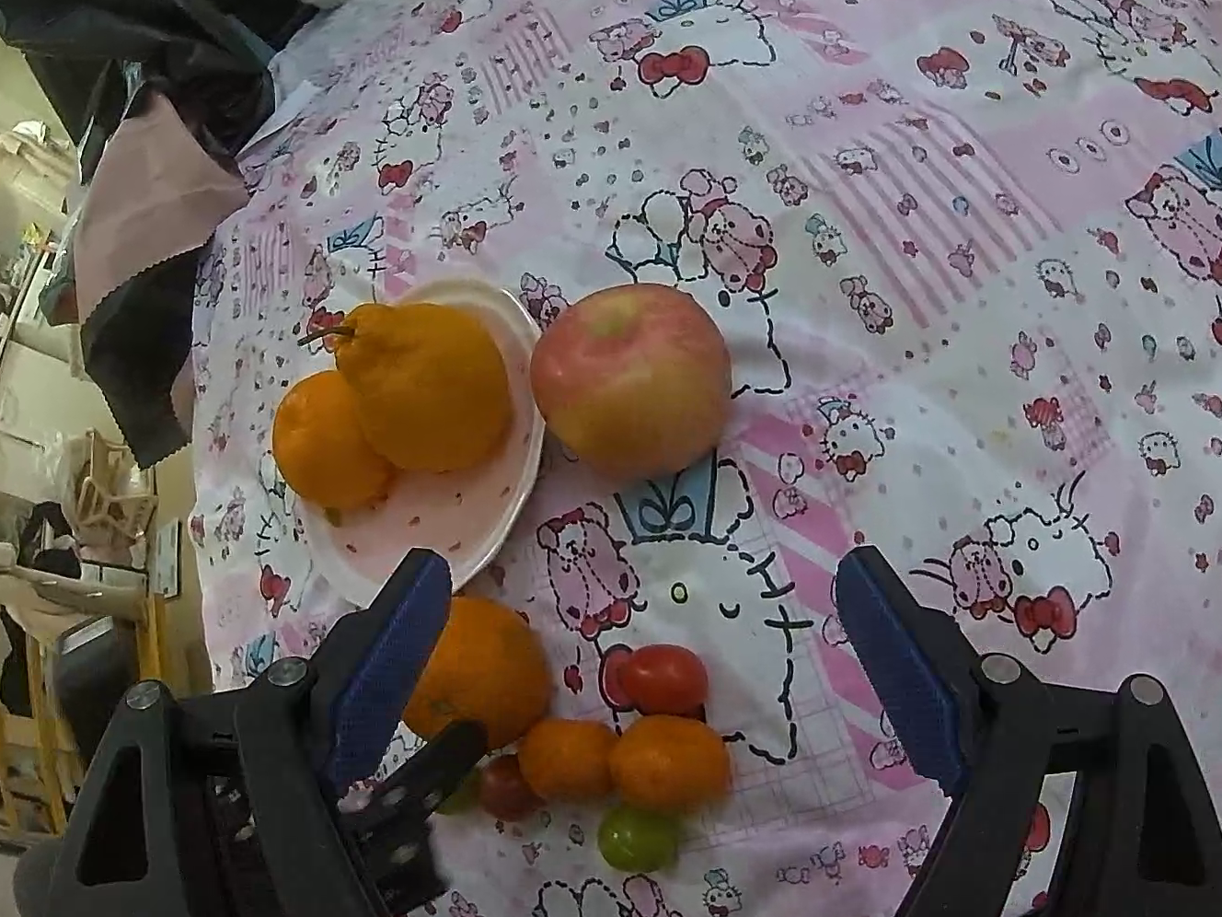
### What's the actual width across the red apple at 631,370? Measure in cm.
7.5 cm

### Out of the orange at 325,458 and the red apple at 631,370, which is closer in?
The red apple

